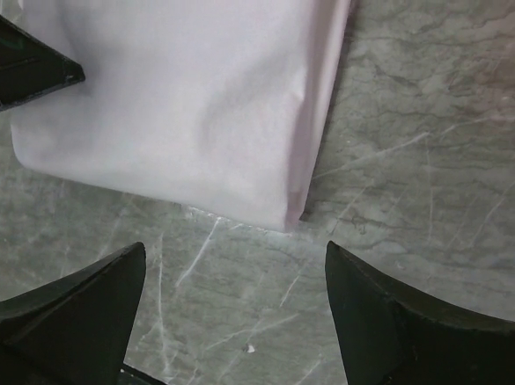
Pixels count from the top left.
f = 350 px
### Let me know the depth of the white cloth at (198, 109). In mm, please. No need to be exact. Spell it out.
two hundred twenty-eight millimetres

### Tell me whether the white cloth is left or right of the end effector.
left

